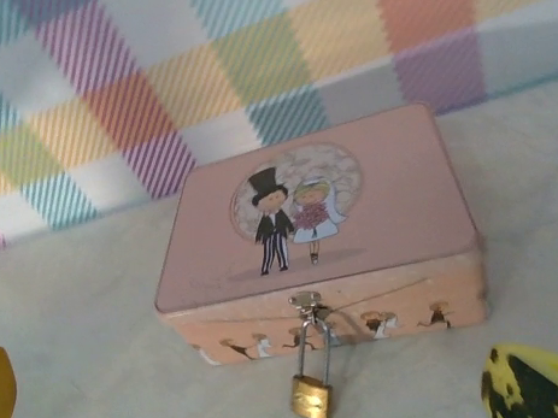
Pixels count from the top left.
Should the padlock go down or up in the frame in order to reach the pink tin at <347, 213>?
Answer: up
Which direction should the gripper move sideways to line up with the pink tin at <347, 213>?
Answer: right
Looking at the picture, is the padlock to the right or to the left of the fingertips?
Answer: right
